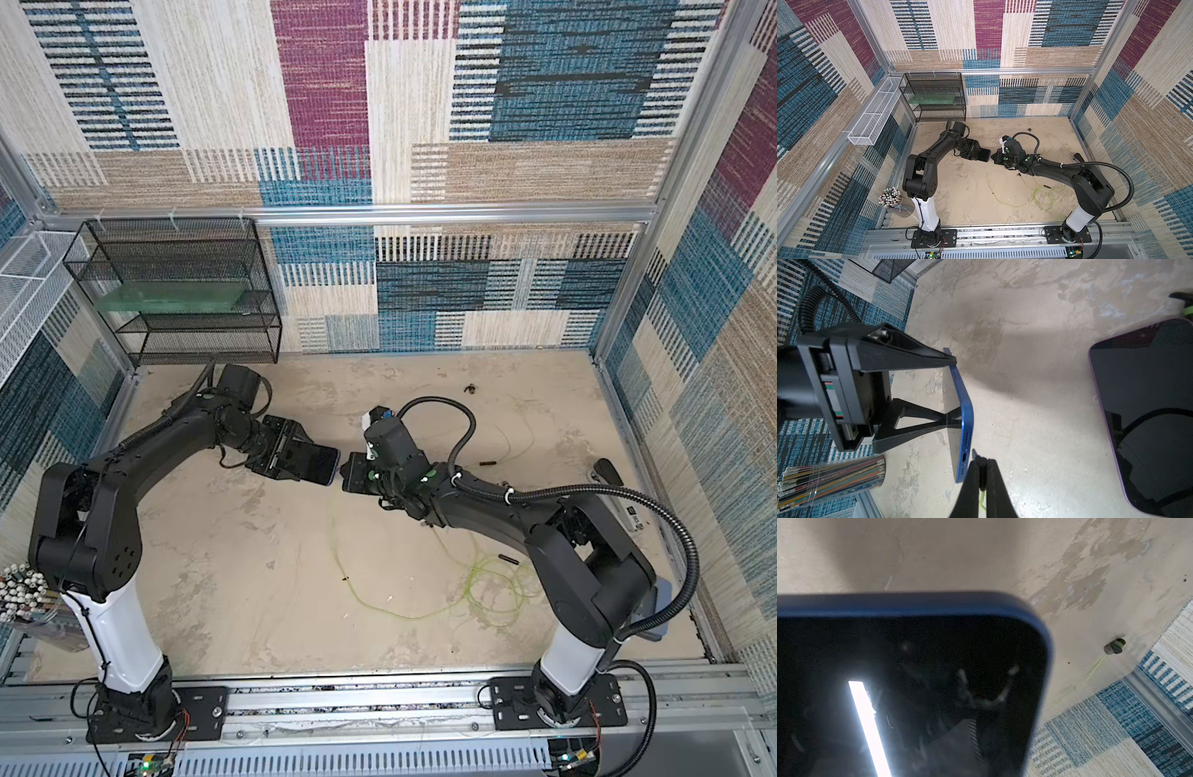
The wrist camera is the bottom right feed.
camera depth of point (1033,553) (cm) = 19.9
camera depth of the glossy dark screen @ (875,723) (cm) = 7.1
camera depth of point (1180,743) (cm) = 74.1
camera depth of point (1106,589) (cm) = 30.5
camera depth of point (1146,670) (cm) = 74.4
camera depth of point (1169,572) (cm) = 36.6
